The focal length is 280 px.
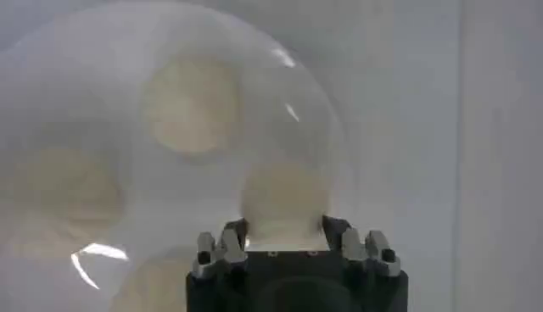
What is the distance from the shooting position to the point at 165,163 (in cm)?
23.5

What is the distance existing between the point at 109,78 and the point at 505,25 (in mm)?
463

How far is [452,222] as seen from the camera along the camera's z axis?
1.101ft

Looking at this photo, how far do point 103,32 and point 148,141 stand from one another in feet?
0.286

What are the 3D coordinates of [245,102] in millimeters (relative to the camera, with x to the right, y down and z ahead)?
(-25, -52, 252)

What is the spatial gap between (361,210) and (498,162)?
0.213 m

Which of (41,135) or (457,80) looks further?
(457,80)

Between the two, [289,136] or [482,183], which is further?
[482,183]

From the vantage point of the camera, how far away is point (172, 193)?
0.237 m

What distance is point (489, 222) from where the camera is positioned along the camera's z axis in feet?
1.155

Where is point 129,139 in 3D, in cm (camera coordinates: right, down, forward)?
(-11.8, -1.7, 22.6)

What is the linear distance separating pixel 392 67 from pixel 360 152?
104 millimetres

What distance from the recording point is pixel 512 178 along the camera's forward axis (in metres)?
0.363

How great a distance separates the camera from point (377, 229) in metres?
0.304

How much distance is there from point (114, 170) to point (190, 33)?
128 millimetres

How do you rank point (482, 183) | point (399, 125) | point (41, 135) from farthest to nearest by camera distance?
point (482, 183) → point (399, 125) → point (41, 135)

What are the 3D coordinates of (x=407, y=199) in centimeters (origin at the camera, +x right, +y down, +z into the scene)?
(15.4, 4.5, 31.5)

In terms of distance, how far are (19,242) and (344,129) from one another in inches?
11.39

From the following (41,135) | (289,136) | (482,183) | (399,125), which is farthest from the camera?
(482,183)

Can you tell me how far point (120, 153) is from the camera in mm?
224

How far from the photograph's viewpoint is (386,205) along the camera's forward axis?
12.06 inches

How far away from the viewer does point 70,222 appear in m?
0.213

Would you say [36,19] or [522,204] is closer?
[36,19]
